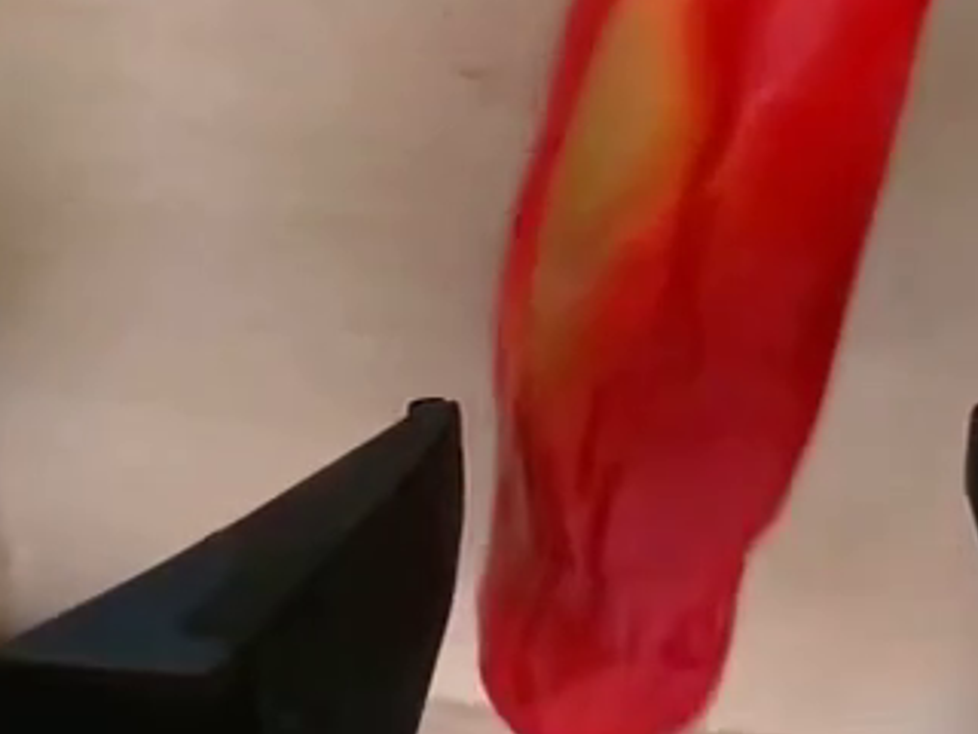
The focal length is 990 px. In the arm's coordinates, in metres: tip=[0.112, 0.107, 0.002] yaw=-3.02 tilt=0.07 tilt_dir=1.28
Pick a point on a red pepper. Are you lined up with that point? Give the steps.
Red pepper: pixel (692, 230)
Where the gripper would land: (732, 439)
Error right in the picture ≈ -0.005 m
Error up in the picture ≈ 0.028 m
Picture right, in the arm's axes = (cos(yaw), sin(yaw)) = (cos(-3.02), sin(-3.02)) = (-0.993, -0.121)
Picture up, in the arm's axes = (-sin(yaw), cos(yaw)) = (0.121, -0.993)
Move = error right × picture right + error up × picture up = -0.005 × (-0.993, -0.121) + 0.028 × (0.121, -0.993) = (0.008, -0.027) m
Target = tip + move = (0.112, 0.107) + (0.008, -0.027) = (0.120, 0.080) m
Distance to move = √(0.008² + (-0.027)²) = 0.028 m
Lined up (within 0.02 m)? 0.028 ≥ 0.02, so no
